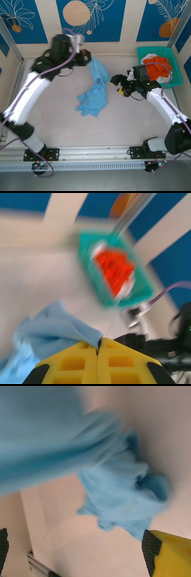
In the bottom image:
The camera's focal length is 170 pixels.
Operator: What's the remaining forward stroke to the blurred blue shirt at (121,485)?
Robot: 12.9 centimeters
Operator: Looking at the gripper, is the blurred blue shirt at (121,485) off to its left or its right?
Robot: right
